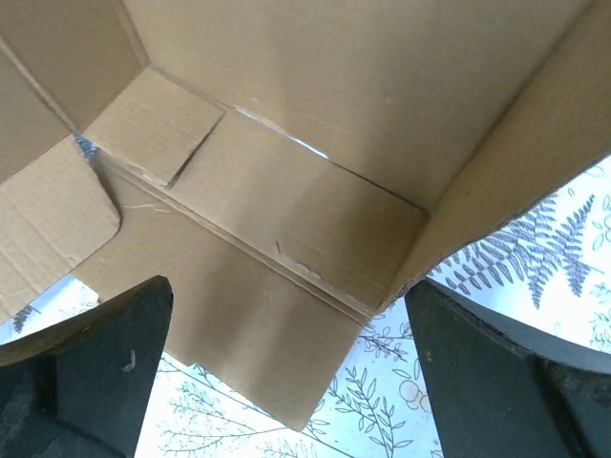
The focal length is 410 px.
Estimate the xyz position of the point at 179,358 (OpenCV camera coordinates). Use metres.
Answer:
(-0.065, 0.066, 0.207)

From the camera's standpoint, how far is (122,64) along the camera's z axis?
21.5 cm

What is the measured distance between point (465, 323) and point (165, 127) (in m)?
0.184

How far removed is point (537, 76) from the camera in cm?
11.1

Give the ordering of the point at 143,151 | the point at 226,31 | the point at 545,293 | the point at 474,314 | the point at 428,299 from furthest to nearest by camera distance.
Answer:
the point at 143,151 > the point at 545,293 > the point at 226,31 > the point at 428,299 > the point at 474,314

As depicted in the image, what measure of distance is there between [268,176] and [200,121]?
5.1 centimetres

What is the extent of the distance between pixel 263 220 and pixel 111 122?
103mm

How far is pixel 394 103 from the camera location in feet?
0.492

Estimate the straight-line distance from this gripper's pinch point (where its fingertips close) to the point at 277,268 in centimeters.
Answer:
5.3

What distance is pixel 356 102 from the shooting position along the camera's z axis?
0.161 metres

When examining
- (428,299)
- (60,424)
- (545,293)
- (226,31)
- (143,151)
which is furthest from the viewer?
(143,151)

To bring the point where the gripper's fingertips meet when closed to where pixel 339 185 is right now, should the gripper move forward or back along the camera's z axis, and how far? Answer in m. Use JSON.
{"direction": "forward", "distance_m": 0.055}

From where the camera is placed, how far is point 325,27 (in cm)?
13.8

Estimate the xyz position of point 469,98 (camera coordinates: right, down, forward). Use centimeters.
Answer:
(5.1, -4.0, 13.0)

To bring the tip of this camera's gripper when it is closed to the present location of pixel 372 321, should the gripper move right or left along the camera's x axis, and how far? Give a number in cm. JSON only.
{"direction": "right", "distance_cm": 3.9}

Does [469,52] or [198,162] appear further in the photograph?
[198,162]

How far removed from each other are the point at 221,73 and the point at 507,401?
179 mm

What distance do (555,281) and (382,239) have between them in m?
0.084

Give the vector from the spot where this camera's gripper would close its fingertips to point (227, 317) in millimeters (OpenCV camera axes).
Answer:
(-33, 25, 57)

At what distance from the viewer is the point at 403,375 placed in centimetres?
19.6

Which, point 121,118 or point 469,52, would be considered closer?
point 469,52

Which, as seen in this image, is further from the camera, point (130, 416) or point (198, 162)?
point (198, 162)

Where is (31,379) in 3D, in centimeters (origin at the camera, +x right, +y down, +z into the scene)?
(-4.7, 2.6, 6.8)

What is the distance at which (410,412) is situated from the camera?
0.633 feet

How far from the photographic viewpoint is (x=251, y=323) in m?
0.204

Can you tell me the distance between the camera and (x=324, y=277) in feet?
0.638

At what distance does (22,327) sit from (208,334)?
0.104 m
